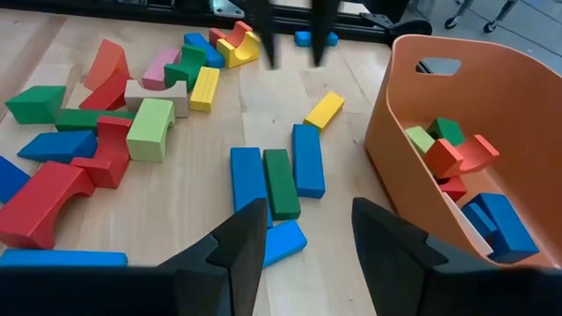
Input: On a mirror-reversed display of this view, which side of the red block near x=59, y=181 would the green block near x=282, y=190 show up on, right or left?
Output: Left.
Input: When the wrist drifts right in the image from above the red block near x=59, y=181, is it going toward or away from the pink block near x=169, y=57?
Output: Toward.
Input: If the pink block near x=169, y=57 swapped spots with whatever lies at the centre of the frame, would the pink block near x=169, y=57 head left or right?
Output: Right.
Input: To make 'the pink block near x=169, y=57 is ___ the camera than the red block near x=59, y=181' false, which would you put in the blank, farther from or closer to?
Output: Closer to.
